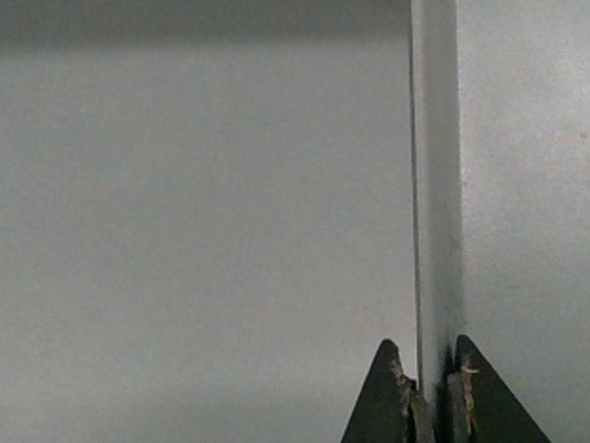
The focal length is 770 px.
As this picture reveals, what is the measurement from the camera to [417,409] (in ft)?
0.281

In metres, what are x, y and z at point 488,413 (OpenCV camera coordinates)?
(0.020, 0.020, 0.080)

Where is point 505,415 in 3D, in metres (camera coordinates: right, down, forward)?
(0.022, 0.020, 0.079)

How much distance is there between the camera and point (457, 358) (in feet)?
0.288

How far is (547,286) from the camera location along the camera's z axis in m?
0.109

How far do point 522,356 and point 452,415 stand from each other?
2.8 centimetres

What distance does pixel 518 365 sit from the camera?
4.22 inches

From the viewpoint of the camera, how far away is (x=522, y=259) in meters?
0.111

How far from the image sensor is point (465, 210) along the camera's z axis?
114 millimetres

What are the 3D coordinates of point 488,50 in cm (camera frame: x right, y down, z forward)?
(3.0, -2.7, 11.7)

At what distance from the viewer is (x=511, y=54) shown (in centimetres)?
11.7

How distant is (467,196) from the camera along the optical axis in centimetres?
11.4

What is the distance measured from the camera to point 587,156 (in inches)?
4.44
